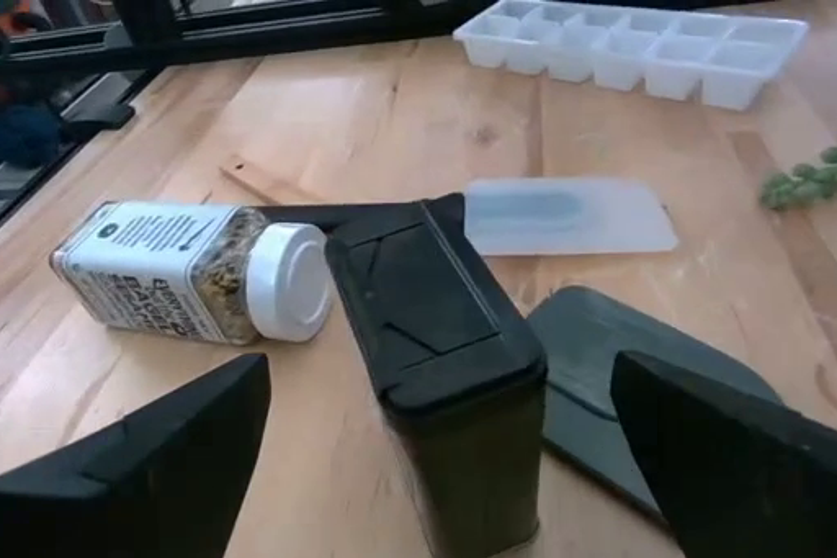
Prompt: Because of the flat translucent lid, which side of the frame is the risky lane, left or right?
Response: right

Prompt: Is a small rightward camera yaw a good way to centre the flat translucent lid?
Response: yes

